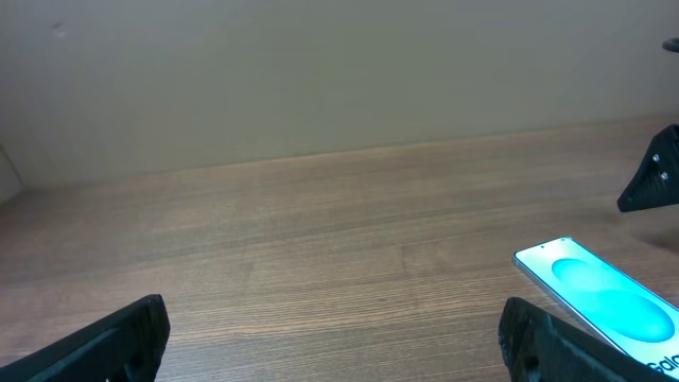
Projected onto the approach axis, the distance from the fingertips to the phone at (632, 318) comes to 12.8 centimetres.
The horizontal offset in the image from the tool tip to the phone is 23.2 centimetres to the right.
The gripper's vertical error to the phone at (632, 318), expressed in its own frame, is 13.6 centimetres down.
